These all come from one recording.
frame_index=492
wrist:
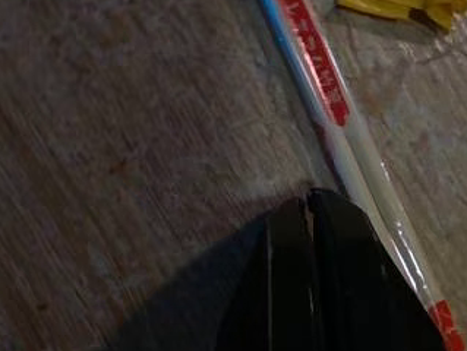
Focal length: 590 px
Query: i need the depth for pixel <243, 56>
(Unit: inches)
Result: 4.3 inches
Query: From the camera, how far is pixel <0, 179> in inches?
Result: 4.3 inches
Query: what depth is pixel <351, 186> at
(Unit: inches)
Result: 4.4 inches
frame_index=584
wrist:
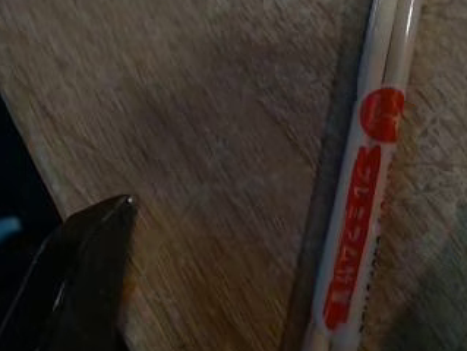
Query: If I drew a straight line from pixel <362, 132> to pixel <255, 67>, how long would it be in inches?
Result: 1.1 inches
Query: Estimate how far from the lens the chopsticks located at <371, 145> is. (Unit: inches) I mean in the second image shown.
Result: 4.2 inches
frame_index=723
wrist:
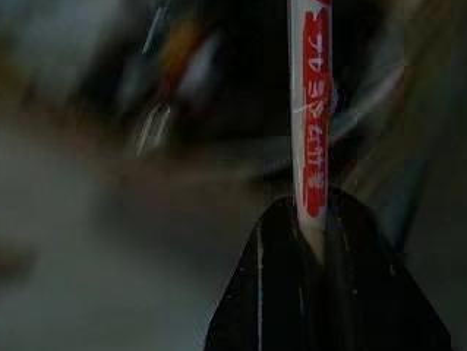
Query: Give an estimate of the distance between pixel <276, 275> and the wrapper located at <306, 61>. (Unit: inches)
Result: 1.4 inches
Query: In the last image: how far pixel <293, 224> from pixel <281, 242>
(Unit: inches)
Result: 0.2 inches
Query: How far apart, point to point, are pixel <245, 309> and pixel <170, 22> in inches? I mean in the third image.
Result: 12.8 inches
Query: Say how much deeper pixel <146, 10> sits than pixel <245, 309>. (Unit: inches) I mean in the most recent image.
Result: 12.3 inches
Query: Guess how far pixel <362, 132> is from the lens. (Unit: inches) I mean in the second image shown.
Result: 4.2 inches
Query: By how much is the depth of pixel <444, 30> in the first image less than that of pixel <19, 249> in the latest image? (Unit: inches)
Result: 29.2 inches
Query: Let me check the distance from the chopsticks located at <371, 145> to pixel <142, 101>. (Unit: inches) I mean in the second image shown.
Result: 1.9 inches
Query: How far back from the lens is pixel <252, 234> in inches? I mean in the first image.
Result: 4.4 inches
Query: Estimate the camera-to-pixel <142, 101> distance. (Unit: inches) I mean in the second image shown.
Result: 4.8 inches
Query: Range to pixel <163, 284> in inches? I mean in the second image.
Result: 4.5 inches
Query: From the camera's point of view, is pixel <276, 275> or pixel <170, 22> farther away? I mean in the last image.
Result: Pixel <170, 22>
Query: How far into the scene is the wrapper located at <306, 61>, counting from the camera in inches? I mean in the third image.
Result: 3.7 inches
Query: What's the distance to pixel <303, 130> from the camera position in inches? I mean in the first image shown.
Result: 4.4 inches
